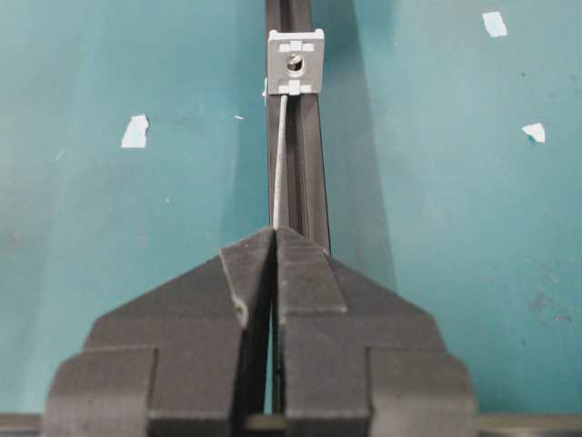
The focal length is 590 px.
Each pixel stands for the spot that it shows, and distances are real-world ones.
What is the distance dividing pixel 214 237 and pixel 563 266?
0.137 m

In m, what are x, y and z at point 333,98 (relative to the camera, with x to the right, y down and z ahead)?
(0.021, -0.060, 0.274)

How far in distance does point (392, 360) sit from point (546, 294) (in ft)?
0.562

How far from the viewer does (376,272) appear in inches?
8.93

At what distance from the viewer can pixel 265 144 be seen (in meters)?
0.260

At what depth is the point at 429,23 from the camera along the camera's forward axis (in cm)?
30.3

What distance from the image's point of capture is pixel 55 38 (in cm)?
29.4

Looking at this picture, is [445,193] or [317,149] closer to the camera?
[317,149]

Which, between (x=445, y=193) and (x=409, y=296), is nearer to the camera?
(x=409, y=296)

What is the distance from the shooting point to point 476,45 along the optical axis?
0.295 metres

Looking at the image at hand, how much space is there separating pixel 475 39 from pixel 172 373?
0.274 meters

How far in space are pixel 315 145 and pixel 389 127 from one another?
0.219 feet

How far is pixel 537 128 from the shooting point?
0.266m

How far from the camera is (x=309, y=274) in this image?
0.107 m

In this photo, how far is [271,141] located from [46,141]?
11.0cm

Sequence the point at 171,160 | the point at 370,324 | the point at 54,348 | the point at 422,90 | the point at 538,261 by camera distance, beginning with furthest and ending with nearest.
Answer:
the point at 422,90 > the point at 171,160 > the point at 538,261 > the point at 54,348 > the point at 370,324

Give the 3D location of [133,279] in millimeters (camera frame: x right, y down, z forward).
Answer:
(-58, 20, 224)

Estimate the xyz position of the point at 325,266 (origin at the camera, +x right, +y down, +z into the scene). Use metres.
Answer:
(0.007, 0.007, 0.112)

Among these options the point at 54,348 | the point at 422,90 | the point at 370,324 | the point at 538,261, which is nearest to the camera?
the point at 370,324

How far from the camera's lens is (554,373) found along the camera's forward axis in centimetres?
20.7

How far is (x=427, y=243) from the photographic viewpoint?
0.234m

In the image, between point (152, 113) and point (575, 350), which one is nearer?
point (575, 350)

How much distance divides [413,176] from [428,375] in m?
0.187
